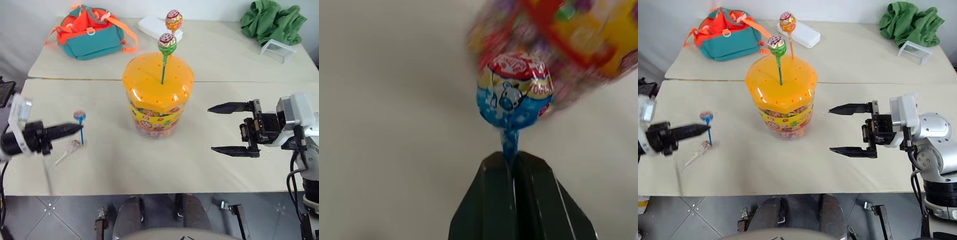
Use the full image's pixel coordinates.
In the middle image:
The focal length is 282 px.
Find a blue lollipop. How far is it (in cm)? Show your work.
Pixel: (515, 90)
Endpoints: (478, 79), (536, 119)
Apparent size = sqrt((536 - 478)^2 + (119 - 79)^2) = 70 px
Actual size: about 2.5 cm
Depth = focal length * actual size / apparent size = 282 * 2.5 / 70 = 10.1 cm
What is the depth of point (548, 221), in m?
0.064
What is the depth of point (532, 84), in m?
0.092
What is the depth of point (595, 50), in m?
0.192
